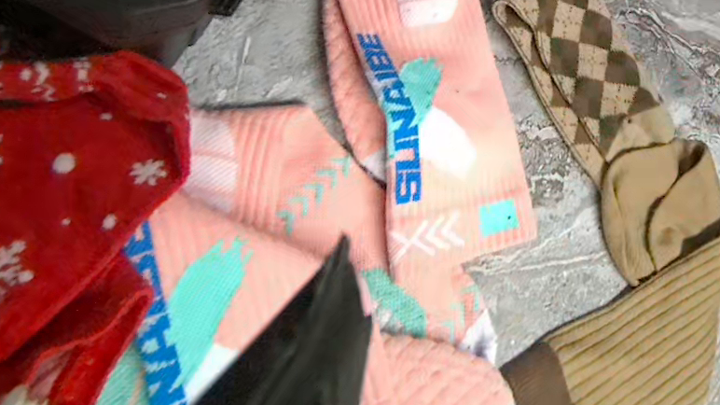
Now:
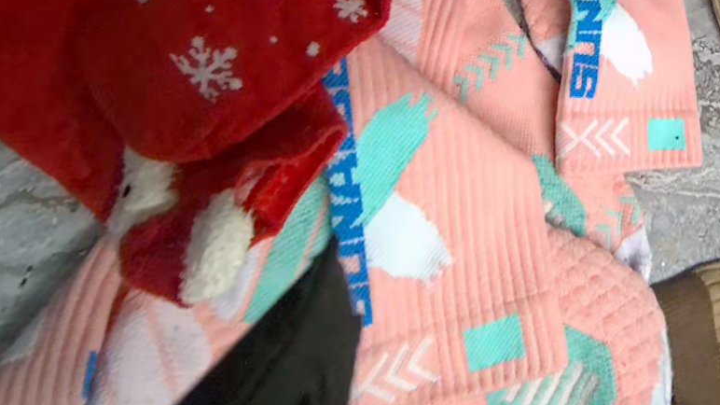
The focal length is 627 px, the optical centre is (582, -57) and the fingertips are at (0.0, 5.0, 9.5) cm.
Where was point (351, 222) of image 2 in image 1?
[169, 386]
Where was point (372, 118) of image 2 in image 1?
[183, 274]
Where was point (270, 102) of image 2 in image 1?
[65, 285]
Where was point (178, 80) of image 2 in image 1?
out of view
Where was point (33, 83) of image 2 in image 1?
out of view
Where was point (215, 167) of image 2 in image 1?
[6, 368]
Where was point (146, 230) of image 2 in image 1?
out of view
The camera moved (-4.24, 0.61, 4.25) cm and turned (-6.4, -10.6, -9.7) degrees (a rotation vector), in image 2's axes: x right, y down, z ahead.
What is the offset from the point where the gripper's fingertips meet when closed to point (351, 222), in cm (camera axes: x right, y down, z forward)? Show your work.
Match in image 1: (169, 386)
Lens distortion: small
With the camera's turn undone = (169, 386) rotated by (6.4, 10.6, 9.7) degrees = (286, 198)
Disparity in x = 286 - 351 = -65 px
Pixels from centre = 286 - 582 = -296 px
Depth = (focal length * move right - pixels from centre * move ahead) / disparity = (627 * (-4.24) - (-296) * 4.25) / (-65) = (-2658.48 - (-1258)) / (-65) = -1400.48 / (-65) = 21.5 cm
Right of the camera: about -8.0 cm
Down from the camera: about 9.0 cm
Offset = (right, down, depth) - fingertips = (-8.0, 9.0, 21.5) - (0.0, 5.0, 9.5) = (-8.0, 4.0, 12.0) cm
Is that point where the fingertips would close? no
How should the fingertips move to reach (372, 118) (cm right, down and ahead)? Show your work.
Match in image 1: (183, 274)
Lens distortion: small
With the camera's turn undone = (183, 274) rotated by (6.4, 10.6, 9.7) degrees = (306, 111)
Disparity in x = 306 - 372 = -66 px
Pixels from centre = 306 - 582 = -276 px
Depth = (focal length * move right - pixels from centre * move ahead) / disparity = (627 * (-4.24) - (-276) * 4.25) / (-66) = (-2658.48 - (-1173)) / (-66) = -1485.48 / (-66) = 22.5 cm
Right of the camera: about -7.6 cm
Down from the camera: about 5.9 cm
Offset = (right, down, depth) - fingertips = (-7.6, 5.9, 22.5) - (0.0, 5.0, 9.5) = (-7.6, 0.9, 13.0) cm
Is that point where the fingertips would close? no
